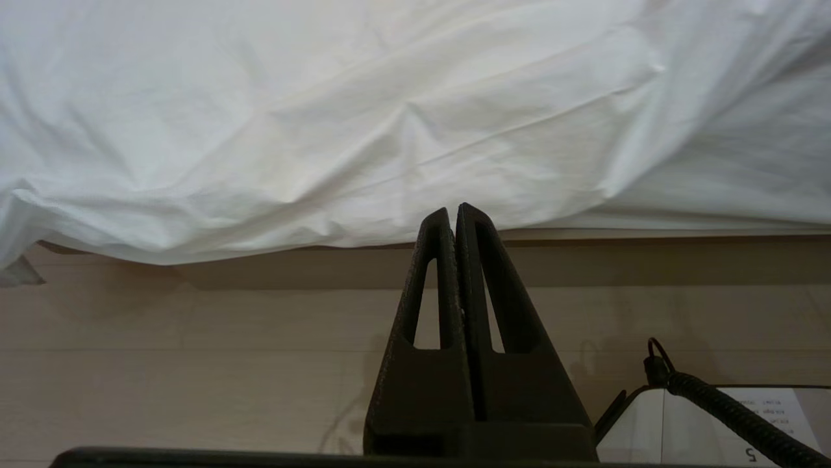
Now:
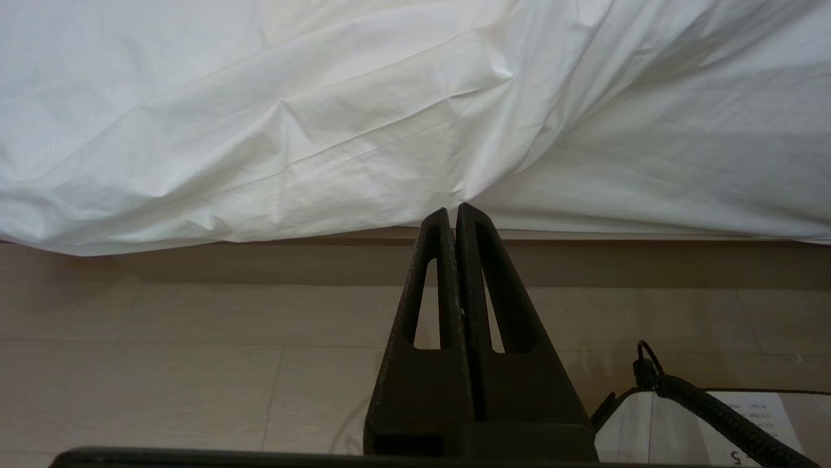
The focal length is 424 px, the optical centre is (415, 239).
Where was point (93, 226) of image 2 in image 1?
[216, 234]
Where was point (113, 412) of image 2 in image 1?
[179, 420]
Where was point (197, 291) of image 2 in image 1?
[253, 297]
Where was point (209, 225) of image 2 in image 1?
[324, 230]
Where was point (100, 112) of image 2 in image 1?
[216, 119]
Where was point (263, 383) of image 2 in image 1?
[326, 388]
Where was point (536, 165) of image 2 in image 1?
hidden
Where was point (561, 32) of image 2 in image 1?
[728, 22]
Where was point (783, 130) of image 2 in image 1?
out of view
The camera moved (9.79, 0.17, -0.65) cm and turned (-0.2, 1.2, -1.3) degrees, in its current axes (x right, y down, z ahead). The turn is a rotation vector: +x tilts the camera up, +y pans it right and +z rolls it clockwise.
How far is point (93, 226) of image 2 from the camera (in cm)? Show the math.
Same point in image 1: (216, 234)
Lens distortion: small
With the camera's turn undone = (216, 234) rotated by (0.2, -1.2, 1.3) degrees = (205, 228)
Disparity in x = 205 - 93 = 112 px
Pixels from centre = 205 - 415 = -210 px
Depth = (focal length · move right - pixels from centre · move ahead) / disparity = (424 · 9.79 - (-210) · (-0.65)) / 112 = (4150.96 - 136.5) / 112 = 4014.46 / 112 = 35.8 cm
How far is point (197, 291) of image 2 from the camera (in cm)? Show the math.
Same point in image 1: (253, 297)
Lens distortion: small
With the camera's turn undone = (253, 297) rotated by (0.2, -1.2, 1.3) degrees = (242, 292)
Disparity in x = 242 - 197 = 45 px
Pixels from centre = 242 - 415 = -173 px
Depth = (focal length · move right - pixels from centre · move ahead) / disparity = (424 · 9.79 - (-173) · (-0.65)) / 45 = (4150.96 - 112.45) / 45 = 4038.51 / 45 = 89.7 cm
